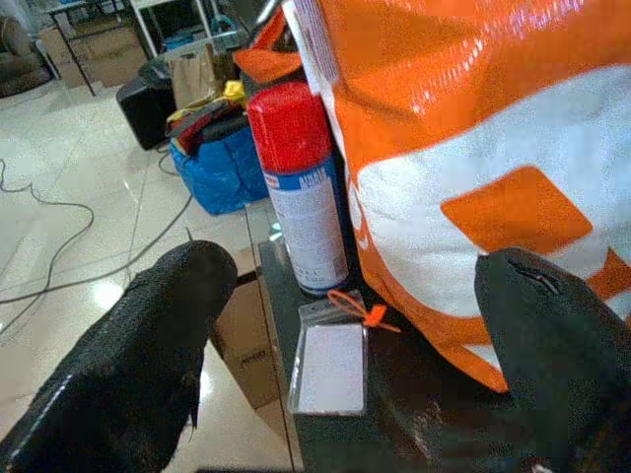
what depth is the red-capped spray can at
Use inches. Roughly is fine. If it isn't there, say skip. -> 13
